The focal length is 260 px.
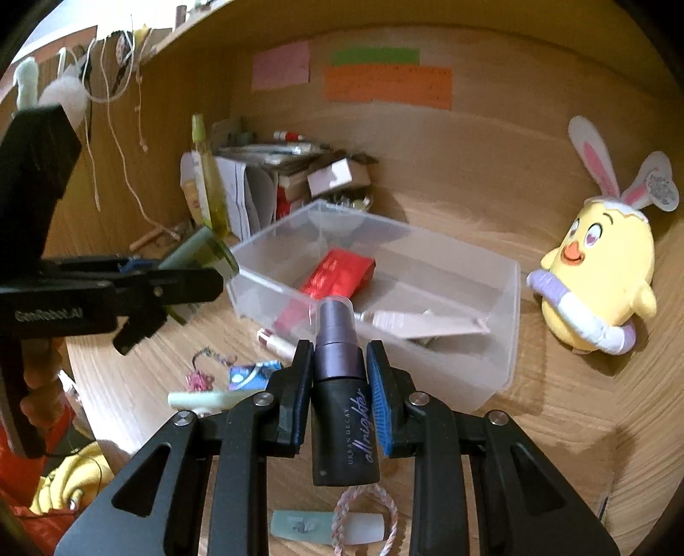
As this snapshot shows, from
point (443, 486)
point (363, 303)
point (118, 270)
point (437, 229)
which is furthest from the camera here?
point (437, 229)

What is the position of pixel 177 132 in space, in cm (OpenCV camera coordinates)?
(-31.9, -30.4, 39.1)

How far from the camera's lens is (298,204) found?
0.40 m

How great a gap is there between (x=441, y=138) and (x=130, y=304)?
389mm

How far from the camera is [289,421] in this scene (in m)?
0.07

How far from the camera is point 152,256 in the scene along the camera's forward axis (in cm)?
39.0

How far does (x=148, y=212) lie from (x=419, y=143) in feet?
1.66

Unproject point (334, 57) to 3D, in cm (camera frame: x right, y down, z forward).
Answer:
(-0.5, -36.4, 30.9)

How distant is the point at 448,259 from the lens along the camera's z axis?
27.5cm

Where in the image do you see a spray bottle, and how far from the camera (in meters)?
[342,398], 0.094 meters

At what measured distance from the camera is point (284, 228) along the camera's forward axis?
29.4 cm

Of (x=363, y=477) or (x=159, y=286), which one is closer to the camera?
(x=363, y=477)

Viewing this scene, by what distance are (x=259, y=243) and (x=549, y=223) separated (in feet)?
1.26

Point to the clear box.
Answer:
[505,342]

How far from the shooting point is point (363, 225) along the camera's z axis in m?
0.31

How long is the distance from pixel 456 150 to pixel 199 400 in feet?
1.37

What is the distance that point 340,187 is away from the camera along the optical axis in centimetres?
37.1

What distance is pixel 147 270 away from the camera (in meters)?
0.10

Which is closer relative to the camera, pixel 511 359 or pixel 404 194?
pixel 511 359
